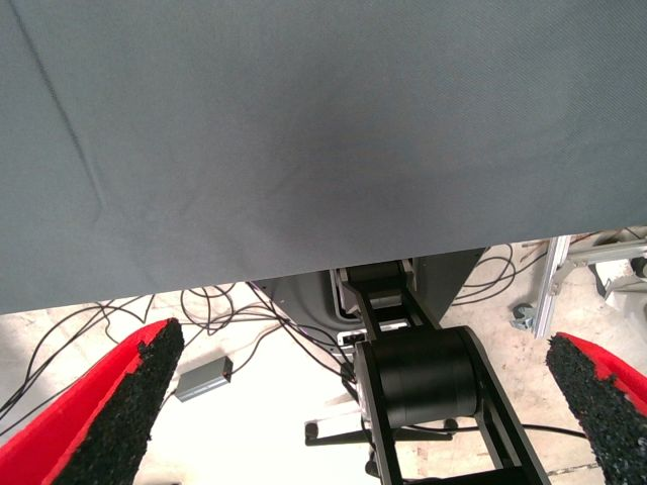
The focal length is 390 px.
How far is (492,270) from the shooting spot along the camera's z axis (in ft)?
4.31

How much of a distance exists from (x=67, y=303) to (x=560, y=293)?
1.47 metres

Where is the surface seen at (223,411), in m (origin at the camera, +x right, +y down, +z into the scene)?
(-0.424, 0.660, 1.559)

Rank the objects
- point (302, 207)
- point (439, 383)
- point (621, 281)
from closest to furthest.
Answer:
point (302, 207) → point (439, 383) → point (621, 281)

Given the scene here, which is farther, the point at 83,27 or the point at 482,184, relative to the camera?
the point at 482,184

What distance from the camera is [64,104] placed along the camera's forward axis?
0.19 meters

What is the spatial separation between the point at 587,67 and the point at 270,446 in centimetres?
180.7

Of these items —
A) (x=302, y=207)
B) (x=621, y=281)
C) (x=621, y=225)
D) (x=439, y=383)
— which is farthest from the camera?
(x=621, y=281)

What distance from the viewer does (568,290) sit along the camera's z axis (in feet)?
4.43

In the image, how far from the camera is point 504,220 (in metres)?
0.25

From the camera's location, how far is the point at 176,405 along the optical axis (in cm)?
152.0

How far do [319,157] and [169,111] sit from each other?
81 mm

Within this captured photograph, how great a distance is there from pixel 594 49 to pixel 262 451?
72.98 inches

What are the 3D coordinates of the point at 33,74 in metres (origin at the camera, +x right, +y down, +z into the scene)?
(-0.140, -0.081, 0.183)

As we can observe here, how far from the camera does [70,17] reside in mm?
174

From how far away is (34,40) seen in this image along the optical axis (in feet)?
0.58

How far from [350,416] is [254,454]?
46.9cm

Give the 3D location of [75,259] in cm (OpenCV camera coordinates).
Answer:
(-15.3, 0.8, 23.3)

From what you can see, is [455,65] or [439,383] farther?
[439,383]

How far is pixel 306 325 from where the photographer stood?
990 millimetres

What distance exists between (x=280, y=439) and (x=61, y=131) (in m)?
1.72

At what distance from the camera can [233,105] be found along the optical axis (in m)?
0.20

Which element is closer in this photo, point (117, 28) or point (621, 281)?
point (117, 28)
